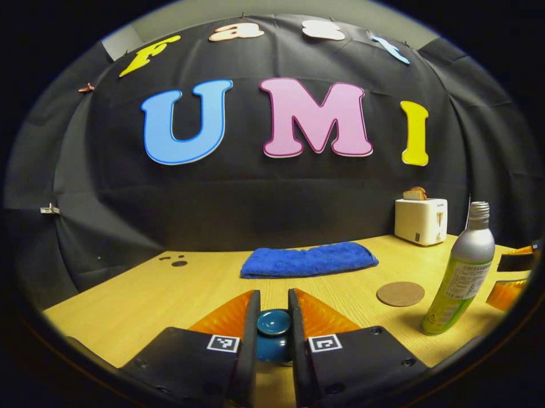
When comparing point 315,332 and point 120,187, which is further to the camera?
point 120,187

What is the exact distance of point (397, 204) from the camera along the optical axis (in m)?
0.580

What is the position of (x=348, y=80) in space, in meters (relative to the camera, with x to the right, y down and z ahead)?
(0.279, -0.522, 0.477)

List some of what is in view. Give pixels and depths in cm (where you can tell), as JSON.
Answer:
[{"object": "teal teacup lid", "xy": [274, 324], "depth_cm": 9.9}, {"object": "white toaster", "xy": [421, 221], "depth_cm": 44.8}, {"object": "folded blue towel", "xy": [308, 259], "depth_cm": 46.3}, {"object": "bottle", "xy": [464, 272]}, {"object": "round brown coaster", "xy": [400, 293], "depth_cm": 23.9}, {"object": "table", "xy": [138, 306], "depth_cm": 23.3}]

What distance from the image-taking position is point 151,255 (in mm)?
588

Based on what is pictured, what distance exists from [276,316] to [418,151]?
78.3 centimetres

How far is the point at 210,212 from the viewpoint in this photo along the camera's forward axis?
56.9 centimetres

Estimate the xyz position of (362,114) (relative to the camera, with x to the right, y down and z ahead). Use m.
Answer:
(0.309, -0.353, 0.499)

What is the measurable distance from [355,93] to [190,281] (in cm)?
84.6

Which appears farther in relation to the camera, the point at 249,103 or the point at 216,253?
the point at 216,253

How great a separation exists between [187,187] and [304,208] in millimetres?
385

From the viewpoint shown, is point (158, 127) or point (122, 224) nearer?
point (158, 127)

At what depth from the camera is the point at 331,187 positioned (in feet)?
1.854

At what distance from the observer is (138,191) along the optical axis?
0.519 m

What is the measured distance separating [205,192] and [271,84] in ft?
1.516

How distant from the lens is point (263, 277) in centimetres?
41.7

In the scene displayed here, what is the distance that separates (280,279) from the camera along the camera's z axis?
0.405 metres

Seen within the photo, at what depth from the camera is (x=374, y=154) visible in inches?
21.08
